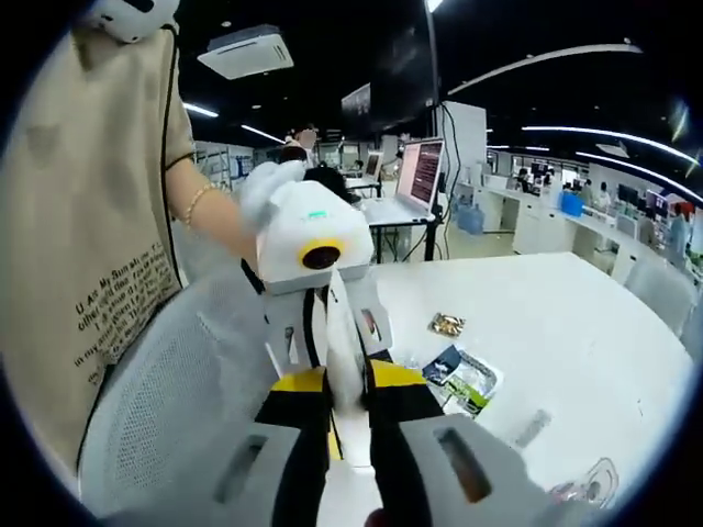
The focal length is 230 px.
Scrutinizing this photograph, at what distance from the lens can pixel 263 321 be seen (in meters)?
0.348

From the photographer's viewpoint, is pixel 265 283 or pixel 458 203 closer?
pixel 265 283

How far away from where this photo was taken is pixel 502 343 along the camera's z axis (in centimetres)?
33.3

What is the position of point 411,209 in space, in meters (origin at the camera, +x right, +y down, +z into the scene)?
(0.206, -0.179, 0.737)

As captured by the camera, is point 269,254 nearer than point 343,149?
Yes

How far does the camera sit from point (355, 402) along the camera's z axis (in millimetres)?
93

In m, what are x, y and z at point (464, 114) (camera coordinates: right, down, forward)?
(2.168, -2.808, 3.324)

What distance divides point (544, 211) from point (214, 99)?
5292 millimetres

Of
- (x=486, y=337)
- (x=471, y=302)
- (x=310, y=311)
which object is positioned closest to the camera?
(x=310, y=311)

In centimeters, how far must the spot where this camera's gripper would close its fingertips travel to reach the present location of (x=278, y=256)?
7.9

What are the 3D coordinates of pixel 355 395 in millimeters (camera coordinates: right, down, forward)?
(3, 61, 93)

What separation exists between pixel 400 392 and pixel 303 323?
3.64 inches

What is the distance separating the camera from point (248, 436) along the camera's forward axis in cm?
4.8

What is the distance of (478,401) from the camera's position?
238 millimetres

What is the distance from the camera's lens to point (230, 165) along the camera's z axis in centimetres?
501.5

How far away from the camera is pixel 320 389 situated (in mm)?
84

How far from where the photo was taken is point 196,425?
0.519ft

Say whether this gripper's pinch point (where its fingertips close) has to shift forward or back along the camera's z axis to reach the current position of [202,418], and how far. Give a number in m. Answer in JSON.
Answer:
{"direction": "forward", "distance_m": 0.042}

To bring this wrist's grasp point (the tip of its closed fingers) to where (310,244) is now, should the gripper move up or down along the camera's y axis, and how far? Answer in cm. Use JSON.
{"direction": "up", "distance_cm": 6.5}

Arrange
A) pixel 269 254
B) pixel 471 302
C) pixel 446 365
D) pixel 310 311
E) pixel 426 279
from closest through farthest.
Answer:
1. pixel 269 254
2. pixel 310 311
3. pixel 446 365
4. pixel 471 302
5. pixel 426 279

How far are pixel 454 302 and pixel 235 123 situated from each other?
587.1 cm

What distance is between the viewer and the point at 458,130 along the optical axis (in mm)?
3415

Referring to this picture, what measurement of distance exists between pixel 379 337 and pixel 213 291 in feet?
0.772

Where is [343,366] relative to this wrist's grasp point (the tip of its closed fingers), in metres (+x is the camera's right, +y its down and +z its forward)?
(-0.014, -0.010, -0.034)

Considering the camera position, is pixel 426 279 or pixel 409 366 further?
pixel 426 279

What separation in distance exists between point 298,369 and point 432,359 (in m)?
0.263

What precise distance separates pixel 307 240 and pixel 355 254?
0.033m
